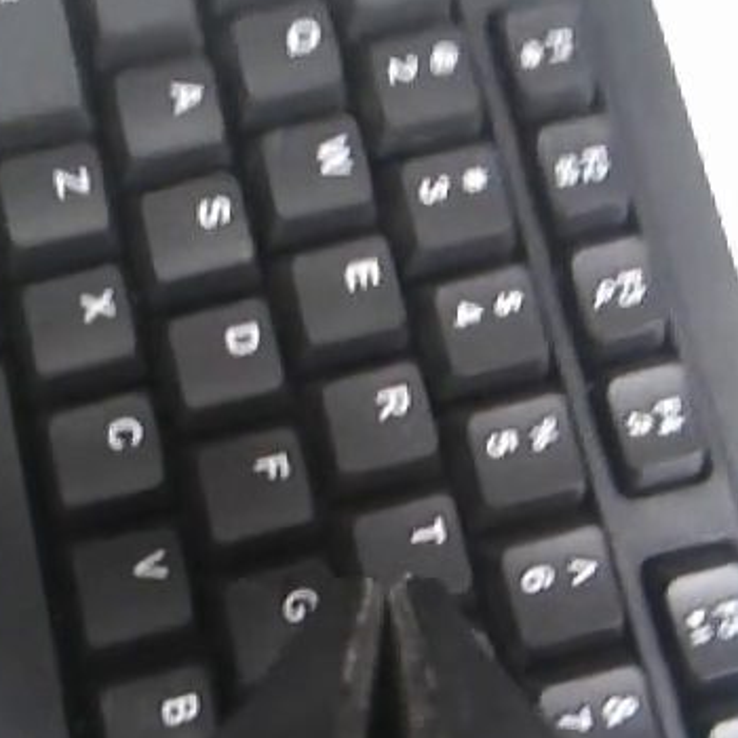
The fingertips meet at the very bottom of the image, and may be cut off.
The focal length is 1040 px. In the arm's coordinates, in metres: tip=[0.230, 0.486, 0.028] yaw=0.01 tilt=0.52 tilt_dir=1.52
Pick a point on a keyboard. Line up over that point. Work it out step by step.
Keyboard: pixel (228, 355)
Where the gripper would land: (376, 692)
Error right in the picture ≈ -0.022 m
Error up in the picture ≈ 0.045 m
Picture right, in the arm's axes = (cos(yaw), sin(yaw)) = (cos(0.01), sin(0.01)) = (1.000, 0.010)
Picture up, in the arm's axes = (-sin(yaw), cos(yaw)) = (-0.010, 1.000)
Move = error right * picture right + error up * picture up = -0.022 * (1.000, 0.010) + 0.045 * (-0.010, 1.000) = (-0.022, 0.045) m
Target = tip + move = (0.230, 0.486) + (-0.022, 0.045) = (0.208, 0.531) m
Length of the move = sqrt((-0.022)^2 + 0.045^2) = 0.050 m
Lined up before the move (within 0.02 m)? 0.050 >= 0.02, so no
